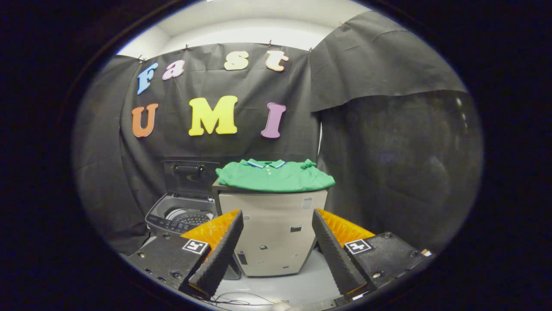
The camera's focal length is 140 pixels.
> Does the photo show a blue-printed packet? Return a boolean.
false
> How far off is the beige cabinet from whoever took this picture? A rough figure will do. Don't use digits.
four hundred twenty millimetres
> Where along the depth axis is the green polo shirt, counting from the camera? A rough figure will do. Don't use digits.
four hundred sixty-eight millimetres
